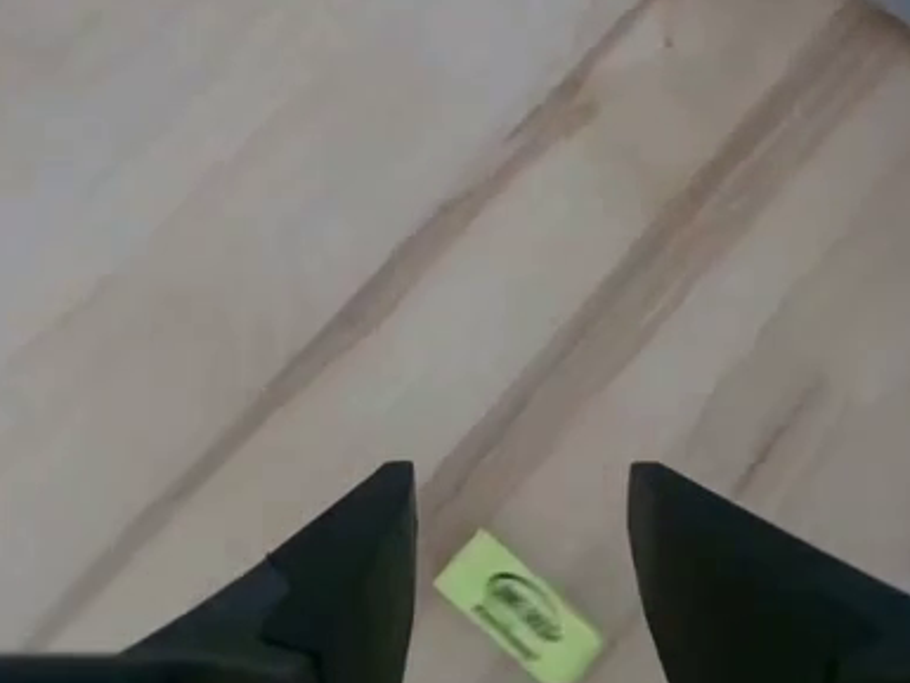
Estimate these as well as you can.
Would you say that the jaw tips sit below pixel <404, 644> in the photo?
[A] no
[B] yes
[A] no

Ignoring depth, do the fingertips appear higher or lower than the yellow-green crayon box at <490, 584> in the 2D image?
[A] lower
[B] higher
[B] higher

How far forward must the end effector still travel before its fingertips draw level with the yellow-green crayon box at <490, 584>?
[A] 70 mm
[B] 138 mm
[A] 70 mm

